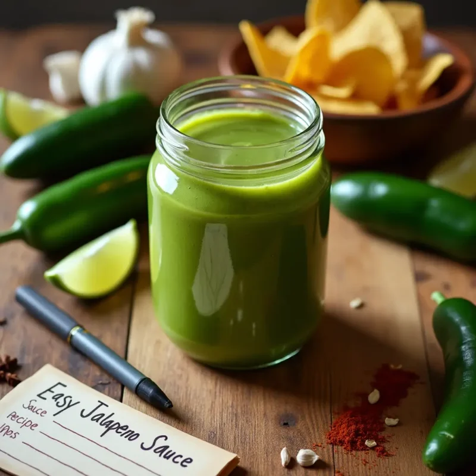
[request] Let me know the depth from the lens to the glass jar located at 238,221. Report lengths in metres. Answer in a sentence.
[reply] The depth of the glass jar located at 238,221 is 0.442 metres.
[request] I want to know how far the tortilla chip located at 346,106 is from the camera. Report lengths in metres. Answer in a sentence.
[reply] The z-distance from the camera to the tortilla chip located at 346,106 is 0.593 metres.
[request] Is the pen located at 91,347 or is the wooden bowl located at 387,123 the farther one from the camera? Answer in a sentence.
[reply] Measured from the camera, the farther of the pen located at 91,347 and the wooden bowl located at 387,123 is the wooden bowl.
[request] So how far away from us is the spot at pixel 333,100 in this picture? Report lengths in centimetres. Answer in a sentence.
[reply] The camera is separated from the spot at pixel 333,100 by 59.8 centimetres.
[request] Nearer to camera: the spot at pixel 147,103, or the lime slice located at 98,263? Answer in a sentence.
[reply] The spot at pixel 147,103 and the lime slice located at 98,263 differ in depth, and the closer of them is the lime slice located at 98,263.
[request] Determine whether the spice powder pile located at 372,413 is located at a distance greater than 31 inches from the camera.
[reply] no
